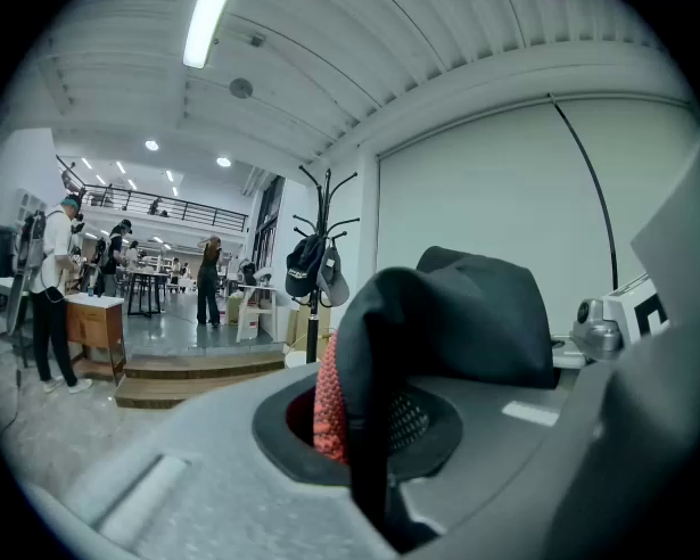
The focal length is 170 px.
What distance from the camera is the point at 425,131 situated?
123.4cm

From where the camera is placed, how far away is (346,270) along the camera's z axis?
5.176ft

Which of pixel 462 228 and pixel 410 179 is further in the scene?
pixel 410 179

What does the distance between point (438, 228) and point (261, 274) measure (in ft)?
7.42

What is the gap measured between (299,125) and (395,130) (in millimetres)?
1114

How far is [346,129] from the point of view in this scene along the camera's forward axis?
1602 mm

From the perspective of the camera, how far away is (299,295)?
74.5cm

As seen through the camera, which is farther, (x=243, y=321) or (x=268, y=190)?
(x=268, y=190)

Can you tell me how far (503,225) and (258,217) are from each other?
6.69m

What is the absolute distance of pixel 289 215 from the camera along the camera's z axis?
2792 mm

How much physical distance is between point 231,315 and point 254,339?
93.7 cm

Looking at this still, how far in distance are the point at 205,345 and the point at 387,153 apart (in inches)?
121.62

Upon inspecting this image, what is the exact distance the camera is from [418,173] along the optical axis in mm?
1334

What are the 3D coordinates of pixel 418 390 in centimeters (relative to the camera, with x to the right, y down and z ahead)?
(3.0, 4.9, 6.6)

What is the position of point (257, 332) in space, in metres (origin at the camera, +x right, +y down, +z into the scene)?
(-1.436, 0.834, 2.442)

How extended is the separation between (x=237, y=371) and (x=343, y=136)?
9.724 ft

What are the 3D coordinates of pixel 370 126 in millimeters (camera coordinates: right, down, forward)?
(209, -1567, 1388)

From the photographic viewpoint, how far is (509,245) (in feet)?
2.71

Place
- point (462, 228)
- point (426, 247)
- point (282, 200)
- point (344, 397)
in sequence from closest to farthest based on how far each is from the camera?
point (344, 397), point (462, 228), point (426, 247), point (282, 200)

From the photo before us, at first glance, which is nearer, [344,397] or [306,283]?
[344,397]

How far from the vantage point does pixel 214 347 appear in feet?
5.53

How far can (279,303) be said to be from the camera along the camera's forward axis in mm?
2594

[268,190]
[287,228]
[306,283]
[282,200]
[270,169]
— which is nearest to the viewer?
[306,283]
